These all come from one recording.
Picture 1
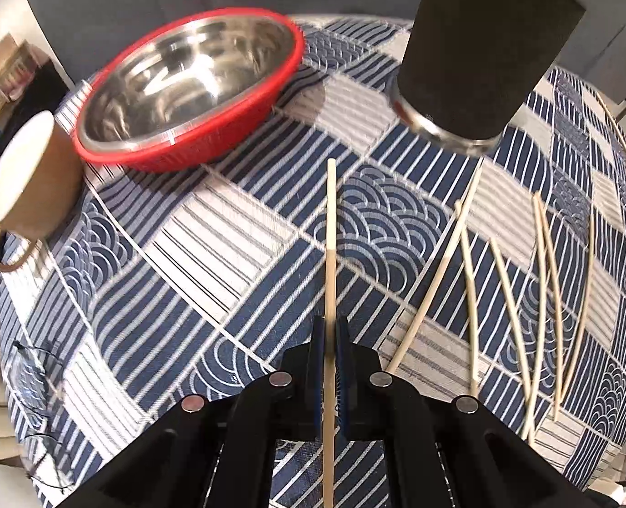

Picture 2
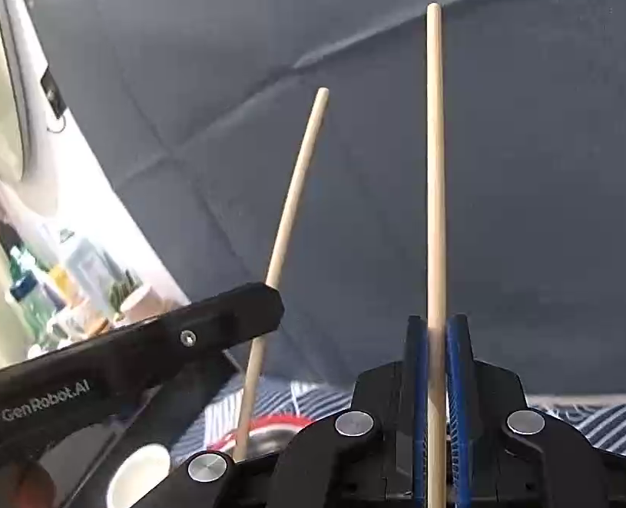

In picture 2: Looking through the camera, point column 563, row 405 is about 33.7 centimeters away.
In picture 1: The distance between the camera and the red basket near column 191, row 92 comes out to 19.3 centimeters.
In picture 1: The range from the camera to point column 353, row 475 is 12.4 centimeters.
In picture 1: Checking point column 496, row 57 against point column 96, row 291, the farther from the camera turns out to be point column 96, row 291.
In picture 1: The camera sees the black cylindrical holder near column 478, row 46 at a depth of 11.2 centimeters.
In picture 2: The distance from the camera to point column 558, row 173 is 22.6 centimeters.
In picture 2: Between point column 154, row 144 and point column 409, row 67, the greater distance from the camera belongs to point column 154, row 144.
